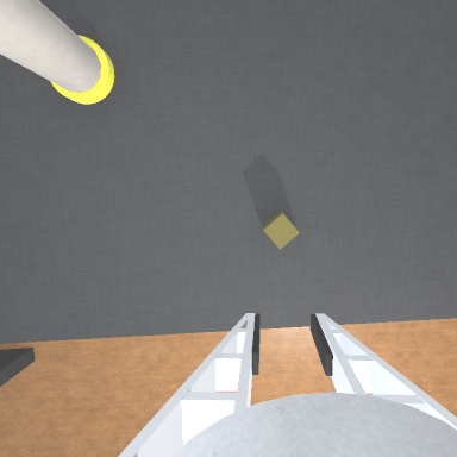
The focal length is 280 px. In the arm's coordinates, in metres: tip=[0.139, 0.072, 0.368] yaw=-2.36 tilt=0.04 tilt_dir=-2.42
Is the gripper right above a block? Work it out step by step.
Block: pixel (280, 230)
Spot straight below the gripper: (262, 232)
Error right in the image ~ 0.025 m
Error up in the image ~ 0.009 m
Image right, in the arm's axes = (cos(yaw), sin(yaw)) = (cos(-2.36), sin(-2.36)) = (-0.710, -0.704)
Image up, in the arm's axes = (-sin(yaw), cos(yaw)) = (0.704, -0.710)
Move = error right * image right + error up * image up = 0.025 * (-0.710, -0.704) + 0.009 * (0.704, -0.710) = (-0.011, -0.024) m
Target = tip + move = (0.139, 0.072) + (-0.011, -0.024) = (0.128, 0.048) m
Distance to move = sqrt((-0.011)**2 + (-0.024)**2) = 0.026 m
Lined up (within 0.02 m)? 0.026 >= 0.02, so no
